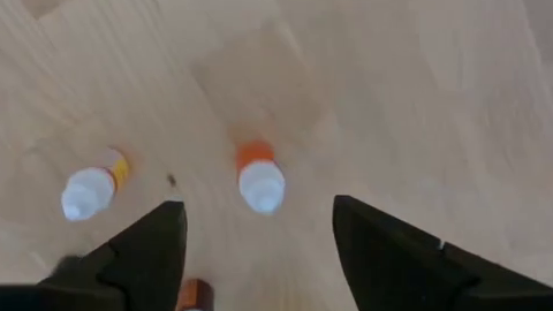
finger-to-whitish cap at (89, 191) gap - 2.7 in
